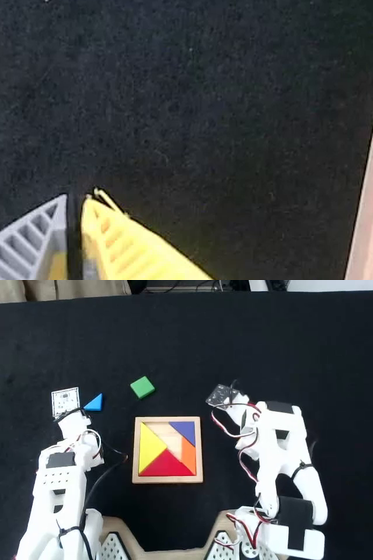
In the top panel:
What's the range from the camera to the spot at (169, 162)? 145 millimetres
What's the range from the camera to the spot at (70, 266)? 131 millimetres
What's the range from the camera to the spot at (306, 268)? 152 millimetres
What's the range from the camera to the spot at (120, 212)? 141 millimetres
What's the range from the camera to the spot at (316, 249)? 153 millimetres
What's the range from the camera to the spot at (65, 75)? 139 millimetres
